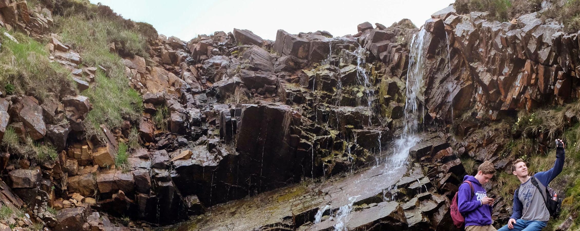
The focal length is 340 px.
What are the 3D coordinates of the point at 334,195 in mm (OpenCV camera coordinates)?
(1317, 2370, 10070)

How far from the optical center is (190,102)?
45.9 ft

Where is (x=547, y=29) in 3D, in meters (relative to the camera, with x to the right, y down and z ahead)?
(6.47, -2.15, 8.49)

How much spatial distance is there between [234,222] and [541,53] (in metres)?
9.21

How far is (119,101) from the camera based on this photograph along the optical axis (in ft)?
40.0

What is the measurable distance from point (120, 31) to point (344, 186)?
44.0 ft

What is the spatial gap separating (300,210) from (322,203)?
2.31ft

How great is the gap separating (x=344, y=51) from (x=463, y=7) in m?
5.15

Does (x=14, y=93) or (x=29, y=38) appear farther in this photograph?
(x=29, y=38)

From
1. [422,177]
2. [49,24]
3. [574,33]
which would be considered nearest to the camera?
[574,33]

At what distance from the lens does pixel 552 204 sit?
5164mm

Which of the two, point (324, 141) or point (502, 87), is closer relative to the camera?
point (502, 87)

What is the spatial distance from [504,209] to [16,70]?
513 inches

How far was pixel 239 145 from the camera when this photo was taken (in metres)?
11.3

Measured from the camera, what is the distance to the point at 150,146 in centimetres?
1188

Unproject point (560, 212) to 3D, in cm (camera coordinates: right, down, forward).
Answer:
(545, 196, 682)

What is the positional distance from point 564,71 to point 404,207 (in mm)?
5086

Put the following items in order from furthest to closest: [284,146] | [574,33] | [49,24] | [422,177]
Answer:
1. [49,24]
2. [284,146]
3. [422,177]
4. [574,33]

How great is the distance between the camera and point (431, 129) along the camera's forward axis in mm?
12211

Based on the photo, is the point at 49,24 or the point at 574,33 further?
the point at 49,24

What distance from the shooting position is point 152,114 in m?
13.1

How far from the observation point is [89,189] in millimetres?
9195

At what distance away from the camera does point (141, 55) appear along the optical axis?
1644cm
